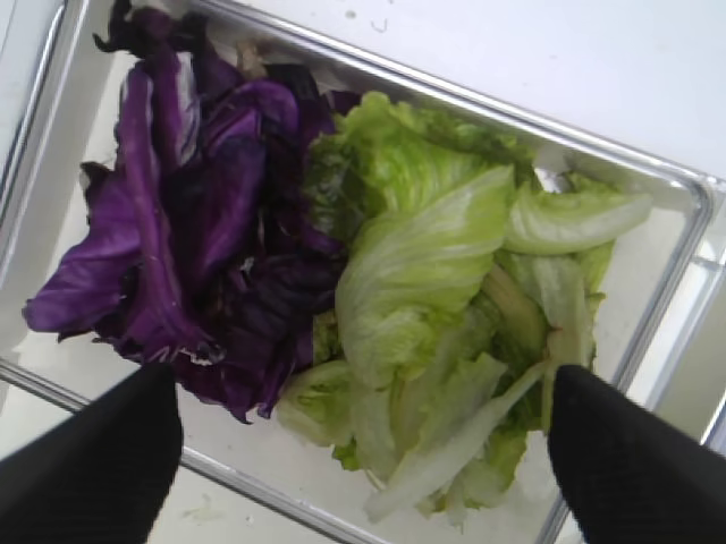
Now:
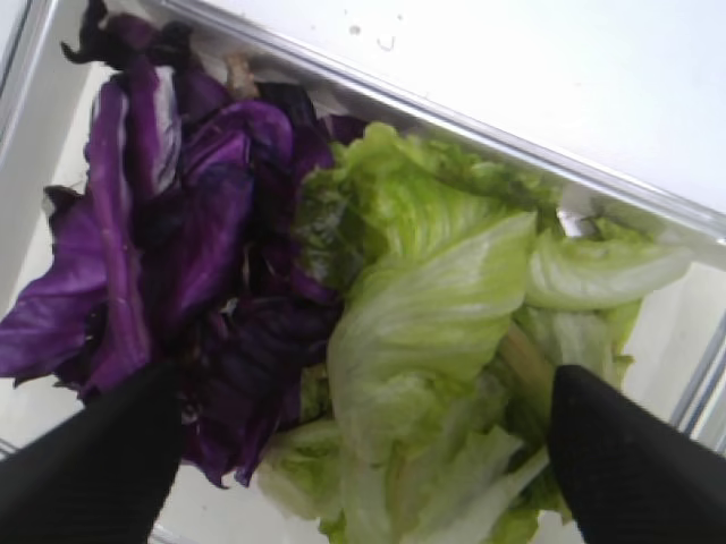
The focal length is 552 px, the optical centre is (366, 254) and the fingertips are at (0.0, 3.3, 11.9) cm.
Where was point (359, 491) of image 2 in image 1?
[366, 414]
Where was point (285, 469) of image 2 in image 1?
[301, 404]
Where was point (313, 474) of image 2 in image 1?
[326, 406]
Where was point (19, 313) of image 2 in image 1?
[62, 275]
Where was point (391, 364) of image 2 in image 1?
[390, 300]
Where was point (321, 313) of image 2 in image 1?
[329, 265]
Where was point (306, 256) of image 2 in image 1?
[314, 213]
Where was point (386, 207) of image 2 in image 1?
[383, 169]
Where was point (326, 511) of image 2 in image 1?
[338, 438]
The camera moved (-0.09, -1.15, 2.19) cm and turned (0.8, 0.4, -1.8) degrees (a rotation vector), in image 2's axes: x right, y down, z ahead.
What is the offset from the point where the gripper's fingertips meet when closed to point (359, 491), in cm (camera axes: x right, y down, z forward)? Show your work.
Same point in image 1: (366, 414)
Lens distortion: small
Without the rotation = (366, 414) rotated by (-0.8, -0.4, 1.8) degrees = (357, 422)
Parallax in y = 422 − 491 = -69 px
Pixels from centre = 422 − 254 = 168 px
Depth = (focal length × move down − pixels from centre × move ahead) / parallax = (552 × (-1.15) − 168 × 2.19) / (-69) = (-634.8 − 367.92) / (-69) = -1002.72 / (-69) = 14.5 cm
Right of the camera = (x − centre x) × depth / focal length = (359 − 366) × 14.5 / 552 = -0.2 cm
Down from the camera = (y − centre y) × depth / focal length = (491 − 254) × 14.5 / 552 = 6.2 cm
From the fingertips = (right, down, depth) − fingertips = (-0.2, 6.2, 14.5) − (0.0, 3.3, 11.9) = (-0.2, 2.9, 2.6) cm
Between the fingers? no
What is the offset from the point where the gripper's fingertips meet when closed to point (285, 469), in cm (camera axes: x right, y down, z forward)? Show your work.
Same point in image 1: (301, 404)
Lens distortion: small
Without the rotation = (301, 404) rotated by (-0.8, -0.4, 1.8) degrees = (292, 410)
Parallax in y = 410 − 469 = -59 px
Pixels from centre = 410 − 254 = 156 px
Depth = (focal length × move down − pixels from centre × move ahead) / parallax = (552 × (-1.15) − 156 × 2.19) / (-59) = (-634.8 − 341.64) / (-59) = -976.44 / (-59) = 16.5 cm
Right of the camera = (x − centre x) × depth / focal length = (285 − 366) × 16.5 / 552 = -2.4 cm
Down from the camera = (y − centre y) × depth / focal length = (469 − 254) × 16.5 / 552 = 6.4 cm
From the fingertips = (right, down, depth) − fingertips = (-2.4, 6.4, 16.5) − (0.0, 3.3, 11.9) = (-2.4, 3.1, 4.6) cm
Between the fingers? no
